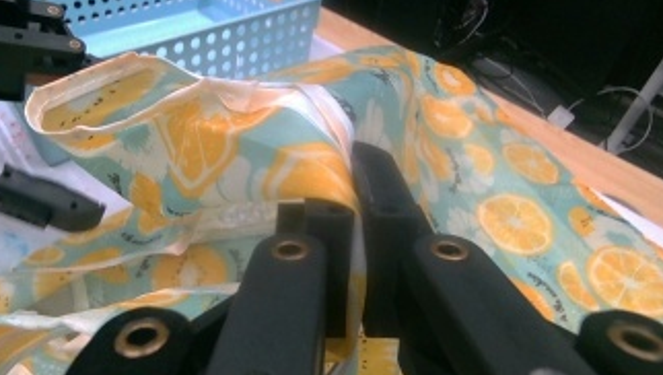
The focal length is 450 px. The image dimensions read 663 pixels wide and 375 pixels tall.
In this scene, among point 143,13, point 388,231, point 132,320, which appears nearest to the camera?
point 132,320

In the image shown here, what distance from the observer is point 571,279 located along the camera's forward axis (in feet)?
0.994

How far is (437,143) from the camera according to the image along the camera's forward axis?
37.7 centimetres

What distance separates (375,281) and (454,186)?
286 mm

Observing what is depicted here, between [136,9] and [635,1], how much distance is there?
1.554 m

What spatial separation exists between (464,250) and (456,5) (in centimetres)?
189.6

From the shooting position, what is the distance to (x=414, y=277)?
0.072 meters

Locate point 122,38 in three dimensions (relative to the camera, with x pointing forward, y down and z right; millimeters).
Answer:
(480, -167, -234)

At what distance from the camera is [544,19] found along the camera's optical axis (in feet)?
5.864

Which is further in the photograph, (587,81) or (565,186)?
(587,81)

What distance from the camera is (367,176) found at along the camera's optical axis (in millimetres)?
96

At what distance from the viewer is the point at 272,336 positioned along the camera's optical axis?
0.056m

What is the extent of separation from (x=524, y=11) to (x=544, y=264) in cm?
187.7

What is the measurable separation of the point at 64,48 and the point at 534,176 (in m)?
0.334

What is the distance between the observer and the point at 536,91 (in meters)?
1.821

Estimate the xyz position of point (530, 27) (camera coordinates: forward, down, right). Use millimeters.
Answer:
(1864, -663, 822)

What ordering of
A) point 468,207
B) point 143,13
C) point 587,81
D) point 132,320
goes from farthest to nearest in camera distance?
point 587,81, point 143,13, point 468,207, point 132,320

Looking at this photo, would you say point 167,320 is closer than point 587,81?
Yes

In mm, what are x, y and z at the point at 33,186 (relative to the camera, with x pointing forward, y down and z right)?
(170, 0, -118)

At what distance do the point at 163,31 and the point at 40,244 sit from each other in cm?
30.9

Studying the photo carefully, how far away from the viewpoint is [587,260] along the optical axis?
31.2cm

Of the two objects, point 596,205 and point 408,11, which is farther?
point 408,11

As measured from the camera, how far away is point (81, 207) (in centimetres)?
17.4
